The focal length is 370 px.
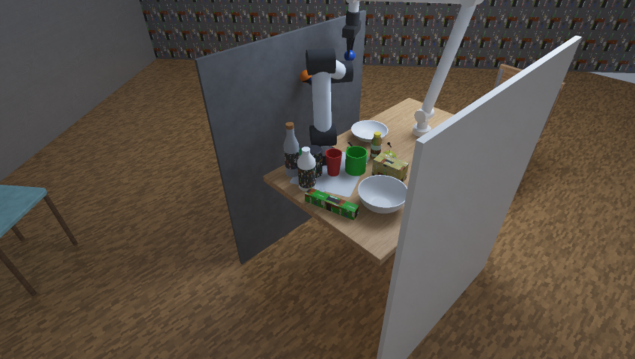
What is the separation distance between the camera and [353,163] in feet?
4.78

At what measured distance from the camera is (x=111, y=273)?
2.21m

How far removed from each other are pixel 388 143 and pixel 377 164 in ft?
0.84

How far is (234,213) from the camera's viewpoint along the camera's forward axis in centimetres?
200.5

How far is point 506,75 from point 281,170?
73.19 inches

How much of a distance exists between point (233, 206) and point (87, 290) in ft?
3.34

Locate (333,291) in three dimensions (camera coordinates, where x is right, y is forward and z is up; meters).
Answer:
(0.092, 2.093, -0.639)

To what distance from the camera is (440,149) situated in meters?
0.90

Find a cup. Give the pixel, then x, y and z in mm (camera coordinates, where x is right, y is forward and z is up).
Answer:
(333, 162), at (63, 1440, 66)

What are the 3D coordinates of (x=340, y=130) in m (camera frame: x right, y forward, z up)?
(0.146, 2.339, 0.313)

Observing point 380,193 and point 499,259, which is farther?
point 499,259

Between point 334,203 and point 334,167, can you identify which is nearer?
point 334,203

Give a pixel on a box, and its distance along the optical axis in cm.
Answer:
(332,203), 130.6 cm

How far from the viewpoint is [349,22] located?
5.714 ft

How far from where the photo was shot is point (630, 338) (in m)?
1.85

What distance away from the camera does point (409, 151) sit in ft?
5.34

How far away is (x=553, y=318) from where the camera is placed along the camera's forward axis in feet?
6.38

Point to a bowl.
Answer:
(382, 194)

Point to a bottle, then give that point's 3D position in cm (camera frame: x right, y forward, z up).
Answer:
(290, 151), at (-10.3, 141.5, 10.8)

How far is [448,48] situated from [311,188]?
770 mm

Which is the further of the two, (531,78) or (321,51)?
(321,51)
